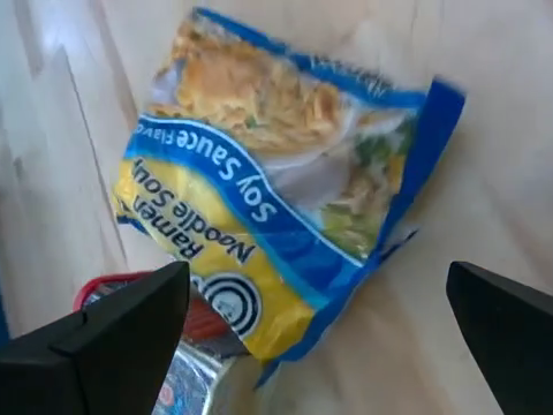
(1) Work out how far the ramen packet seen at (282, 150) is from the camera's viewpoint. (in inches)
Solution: 5.3
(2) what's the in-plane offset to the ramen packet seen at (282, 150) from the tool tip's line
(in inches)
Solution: 0.5 left, 1.2 up
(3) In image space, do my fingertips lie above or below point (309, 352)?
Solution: above
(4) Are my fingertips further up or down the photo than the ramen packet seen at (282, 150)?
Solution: down
